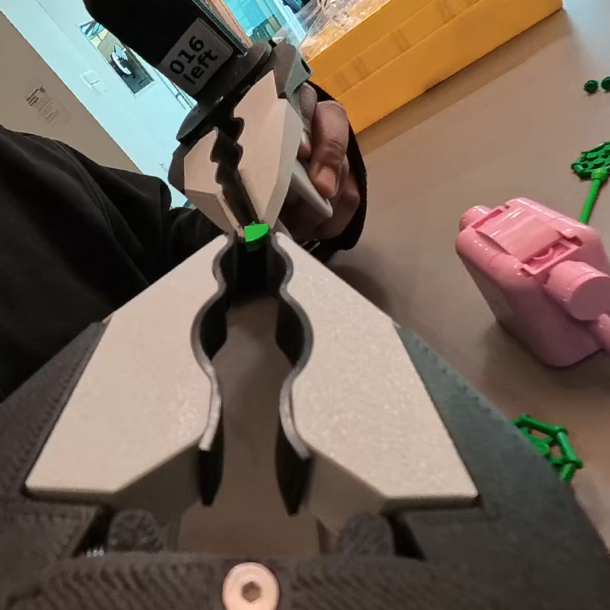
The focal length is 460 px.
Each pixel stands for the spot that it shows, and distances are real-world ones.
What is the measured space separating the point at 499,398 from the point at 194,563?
0.165 meters

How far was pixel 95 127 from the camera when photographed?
3533 mm

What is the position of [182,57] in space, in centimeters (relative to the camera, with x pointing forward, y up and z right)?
(24.6, 14.2, -7.1)

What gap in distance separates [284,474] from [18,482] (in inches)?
1.63

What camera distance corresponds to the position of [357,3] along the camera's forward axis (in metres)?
0.577

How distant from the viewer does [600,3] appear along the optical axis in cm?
40.4

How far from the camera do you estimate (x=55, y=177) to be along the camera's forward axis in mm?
320

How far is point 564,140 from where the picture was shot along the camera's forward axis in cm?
29.2

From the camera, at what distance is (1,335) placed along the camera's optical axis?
0.784 ft

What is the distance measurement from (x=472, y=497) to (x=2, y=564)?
0.062 m

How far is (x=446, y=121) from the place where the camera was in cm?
41.5

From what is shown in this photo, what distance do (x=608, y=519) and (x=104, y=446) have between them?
145 mm

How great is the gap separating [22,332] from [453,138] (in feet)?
1.144

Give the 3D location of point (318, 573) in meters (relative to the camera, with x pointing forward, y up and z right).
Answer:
(0.054, -0.030, 0.001)

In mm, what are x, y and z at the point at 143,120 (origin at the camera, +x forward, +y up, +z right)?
(4239, 1832, -1607)

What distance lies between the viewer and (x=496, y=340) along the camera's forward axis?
0.214 metres

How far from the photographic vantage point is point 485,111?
0.385 meters
